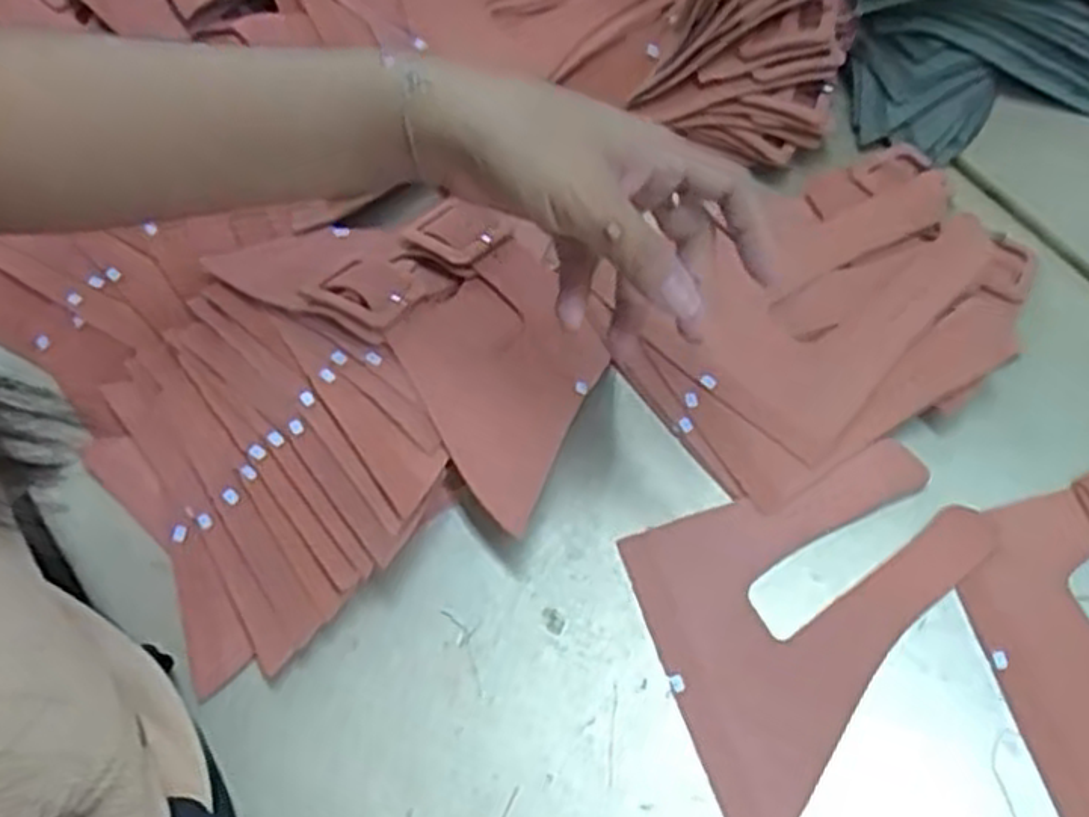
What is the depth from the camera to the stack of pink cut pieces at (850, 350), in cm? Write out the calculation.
Edge pixels: (690, 454), (981, 221)
Real size parallel to the image plane ≈ 19.4 cm
Apparent size = sqrt((981 - 690)^2 + (454 - 221)^2) = 373 px
Focal length ≈ 1000 px
Depth = focal length * real size / apparent size = 1000 * 19.4 / 373 = 52.0 cm
